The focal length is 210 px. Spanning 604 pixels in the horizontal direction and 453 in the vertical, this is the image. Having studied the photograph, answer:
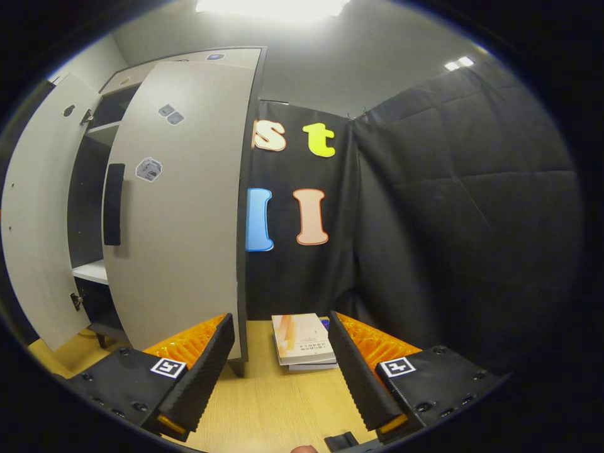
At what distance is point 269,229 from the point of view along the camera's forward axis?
915 millimetres

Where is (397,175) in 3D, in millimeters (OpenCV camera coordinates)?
(466, -276, 861)

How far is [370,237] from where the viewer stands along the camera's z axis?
993mm

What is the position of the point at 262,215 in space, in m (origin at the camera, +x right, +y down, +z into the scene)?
(-0.169, -0.054, 0.837)

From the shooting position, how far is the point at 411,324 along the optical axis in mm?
673

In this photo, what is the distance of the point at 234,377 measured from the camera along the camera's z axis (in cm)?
38.9

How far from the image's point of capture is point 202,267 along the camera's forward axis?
1.138 ft

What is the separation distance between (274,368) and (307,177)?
0.977 m

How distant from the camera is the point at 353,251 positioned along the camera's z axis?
3.528 ft

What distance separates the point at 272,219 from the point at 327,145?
0.629m

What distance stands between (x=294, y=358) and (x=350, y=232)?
803 mm

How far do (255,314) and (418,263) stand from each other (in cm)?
79.2

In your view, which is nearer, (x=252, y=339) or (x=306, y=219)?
(x=252, y=339)

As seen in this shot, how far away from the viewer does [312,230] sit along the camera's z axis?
1.004m

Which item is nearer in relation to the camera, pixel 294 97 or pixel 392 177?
pixel 392 177

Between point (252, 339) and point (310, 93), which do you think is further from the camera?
point (310, 93)

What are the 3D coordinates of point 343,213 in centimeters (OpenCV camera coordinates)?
(23.4, -8.1, 109.3)

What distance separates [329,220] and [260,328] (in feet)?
2.288

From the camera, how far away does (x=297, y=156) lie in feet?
3.353

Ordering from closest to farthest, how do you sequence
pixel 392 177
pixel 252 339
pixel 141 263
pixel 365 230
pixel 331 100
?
pixel 141 263 < pixel 252 339 < pixel 392 177 < pixel 365 230 < pixel 331 100

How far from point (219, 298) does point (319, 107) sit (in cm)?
139.7

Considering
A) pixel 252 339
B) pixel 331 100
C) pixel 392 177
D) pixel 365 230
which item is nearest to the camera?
pixel 252 339

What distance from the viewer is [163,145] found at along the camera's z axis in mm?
300
